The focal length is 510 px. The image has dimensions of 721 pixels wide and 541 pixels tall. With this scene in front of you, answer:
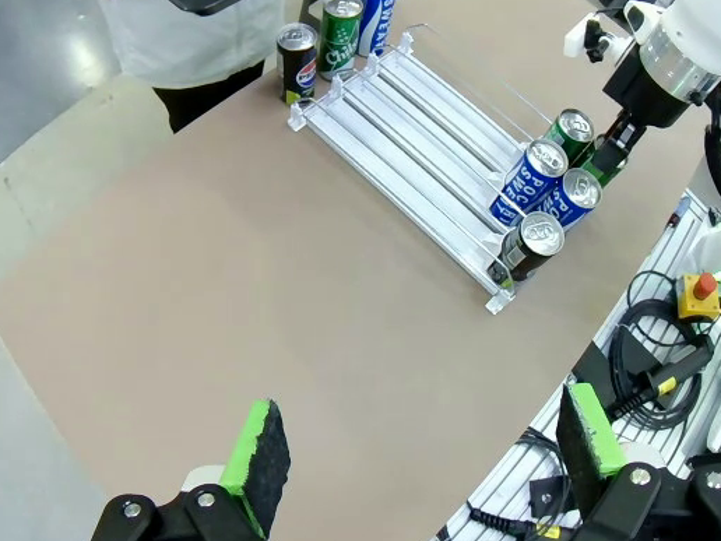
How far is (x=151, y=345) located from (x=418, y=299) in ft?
1.065

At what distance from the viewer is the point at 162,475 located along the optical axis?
0.506 metres

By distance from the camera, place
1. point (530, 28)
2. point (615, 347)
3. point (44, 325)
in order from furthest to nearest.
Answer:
point (530, 28) → point (615, 347) → point (44, 325)

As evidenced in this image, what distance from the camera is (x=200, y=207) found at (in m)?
0.619

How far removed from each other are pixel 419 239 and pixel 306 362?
0.693 feet

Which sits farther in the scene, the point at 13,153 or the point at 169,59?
the point at 13,153

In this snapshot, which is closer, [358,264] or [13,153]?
[358,264]

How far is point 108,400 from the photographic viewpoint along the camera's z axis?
0.526 m

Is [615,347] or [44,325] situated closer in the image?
[44,325]

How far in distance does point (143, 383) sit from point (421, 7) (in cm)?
73.5

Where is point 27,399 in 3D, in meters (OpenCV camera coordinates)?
(-1.017, 0.392, 1.275)

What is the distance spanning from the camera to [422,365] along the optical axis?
1.922 ft

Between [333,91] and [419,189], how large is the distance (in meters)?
0.191

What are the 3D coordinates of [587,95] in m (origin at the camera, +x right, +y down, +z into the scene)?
(0.392, -0.303, 0.781)

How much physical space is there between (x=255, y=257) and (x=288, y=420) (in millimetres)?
197

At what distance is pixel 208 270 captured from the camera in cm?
59.4

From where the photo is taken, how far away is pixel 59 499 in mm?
1191

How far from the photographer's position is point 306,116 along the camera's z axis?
67.6 centimetres

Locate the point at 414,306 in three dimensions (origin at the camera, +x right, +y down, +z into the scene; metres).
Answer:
(0.065, 0.044, 0.610)

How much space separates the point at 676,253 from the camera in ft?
2.848

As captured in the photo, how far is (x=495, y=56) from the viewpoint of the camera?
780 millimetres

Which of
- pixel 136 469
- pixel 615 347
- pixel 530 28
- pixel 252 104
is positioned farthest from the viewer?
pixel 530 28

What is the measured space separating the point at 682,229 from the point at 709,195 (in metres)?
1.377
